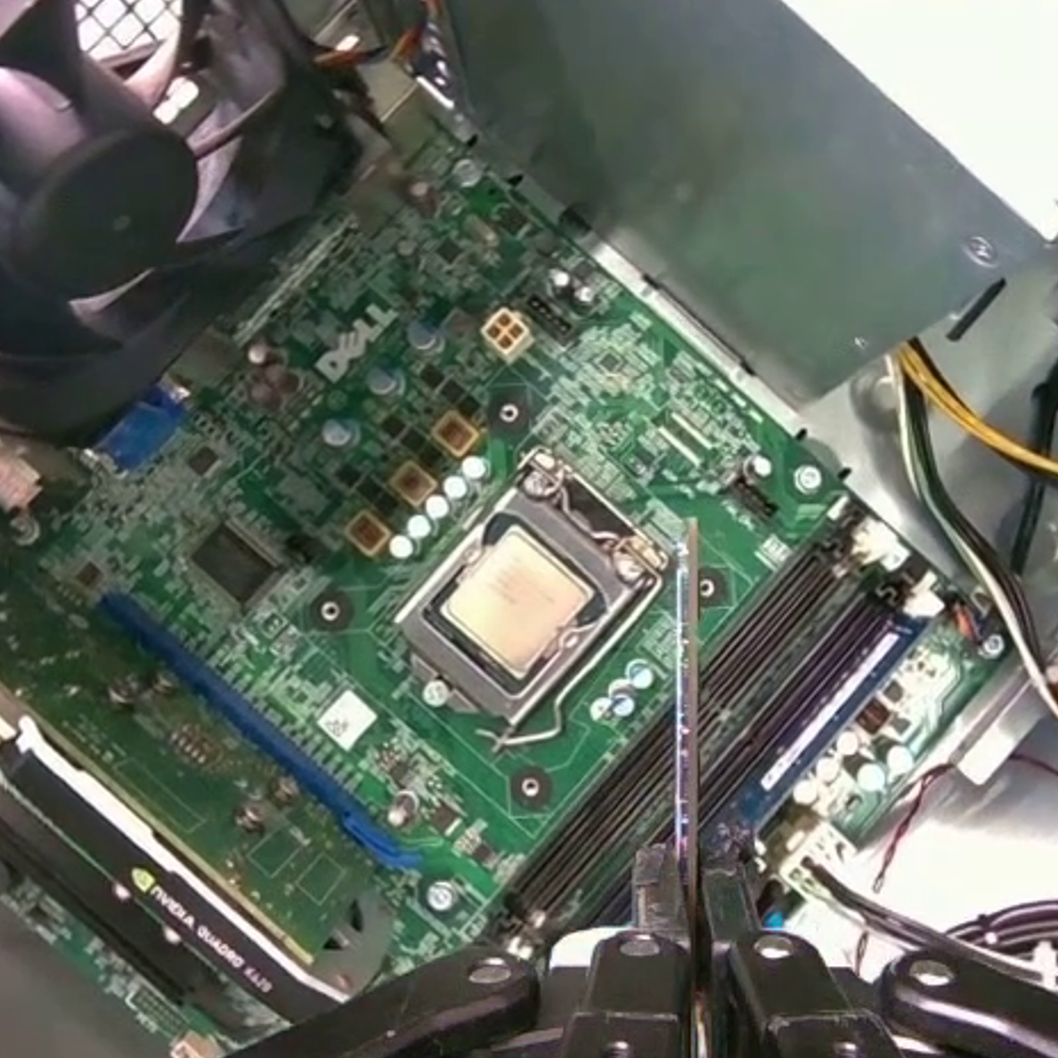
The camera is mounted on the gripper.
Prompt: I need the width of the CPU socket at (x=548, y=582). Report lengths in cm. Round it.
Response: 5 centimeters

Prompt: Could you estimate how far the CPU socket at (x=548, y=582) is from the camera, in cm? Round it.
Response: 25 centimeters

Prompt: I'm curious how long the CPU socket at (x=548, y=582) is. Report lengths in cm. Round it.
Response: 7 centimeters

